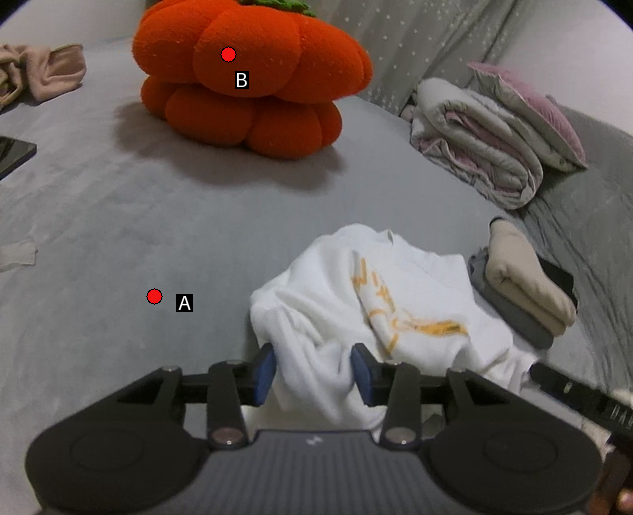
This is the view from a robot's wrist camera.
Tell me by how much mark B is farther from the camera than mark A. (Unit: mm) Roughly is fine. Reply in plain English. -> That's about 40 mm.
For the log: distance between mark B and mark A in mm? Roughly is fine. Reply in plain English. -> Close to 252 mm.
